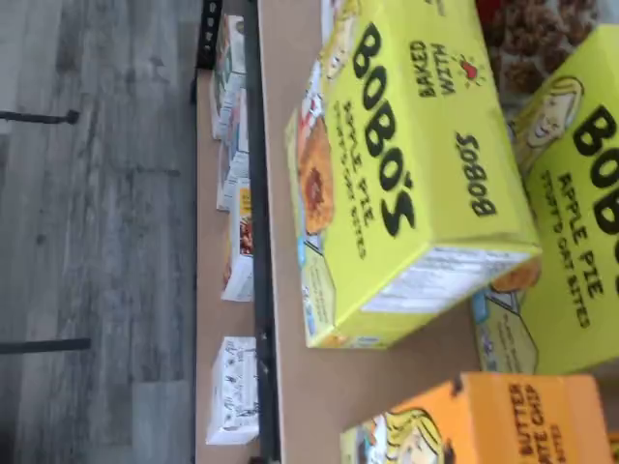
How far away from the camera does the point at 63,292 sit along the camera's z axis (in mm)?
1017

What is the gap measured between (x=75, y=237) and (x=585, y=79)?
3.168 ft

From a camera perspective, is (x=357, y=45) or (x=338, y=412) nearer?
(x=357, y=45)

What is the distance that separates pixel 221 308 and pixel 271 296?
64.9cm

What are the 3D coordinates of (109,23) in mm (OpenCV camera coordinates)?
(-459, -483, 1298)

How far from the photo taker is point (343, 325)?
0.294 m

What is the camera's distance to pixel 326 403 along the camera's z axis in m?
0.324

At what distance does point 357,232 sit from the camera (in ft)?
0.875

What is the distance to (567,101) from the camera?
11.74 inches

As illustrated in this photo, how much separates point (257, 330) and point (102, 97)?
0.987 m

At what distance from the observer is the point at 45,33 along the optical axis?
124.8cm

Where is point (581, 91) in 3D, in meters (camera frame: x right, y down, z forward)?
(0.130, -0.074, 0.289)

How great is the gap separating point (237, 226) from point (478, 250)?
66.8 cm

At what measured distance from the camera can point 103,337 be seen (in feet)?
3.275

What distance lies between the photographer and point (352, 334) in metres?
0.313

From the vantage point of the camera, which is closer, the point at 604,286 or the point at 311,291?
the point at 604,286

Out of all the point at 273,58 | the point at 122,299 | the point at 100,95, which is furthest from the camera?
the point at 100,95

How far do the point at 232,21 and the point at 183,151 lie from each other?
0.295 metres

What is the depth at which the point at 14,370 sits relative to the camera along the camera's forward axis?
0.945m

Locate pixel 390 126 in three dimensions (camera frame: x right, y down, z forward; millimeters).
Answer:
(30, -48, 241)

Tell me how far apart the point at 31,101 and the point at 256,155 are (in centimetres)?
93.0

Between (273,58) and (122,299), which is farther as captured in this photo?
(122,299)

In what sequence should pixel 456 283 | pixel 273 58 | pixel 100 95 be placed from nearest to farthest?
1. pixel 456 283
2. pixel 273 58
3. pixel 100 95
